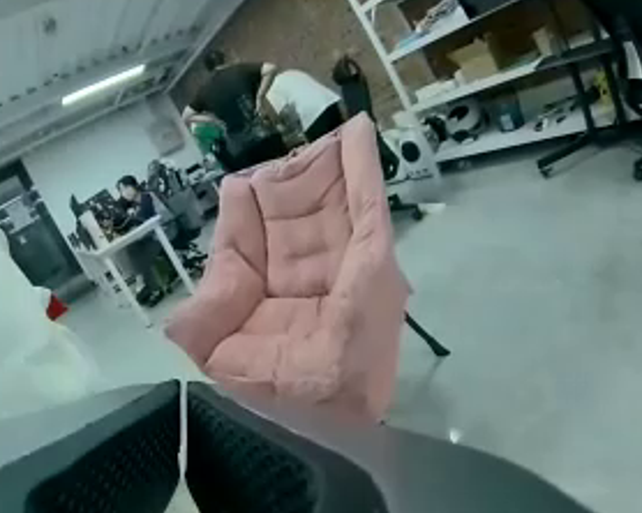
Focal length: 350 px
Operator: Is the spot at pixel [185, 262] nearer to the point the photo was taken from than the spot at pixel [437, 259]? True or false?
Robot: False.
Operator: Depth-wise, which is further back, the spot at pixel [56, 8] or the spot at pixel [396, 125]? Use a full sentence.
Robot: Of the pair the spot at pixel [56, 8] and the spot at pixel [396, 125], the one farther out is the spot at pixel [396, 125].
Operator: the spot at pixel [176, 296] further than 200 cm from cam
True or false?
Robot: True.
Operator: What distance separates the spot at pixel [33, 56] from the camera? In centimeters, please. Use a full sentence.
Robot: The depth at the spot at pixel [33, 56] is 235 cm.
Operator: Are the camera and the spot at pixel [135, 35] less than 500 cm apart? True or false?
Robot: True.
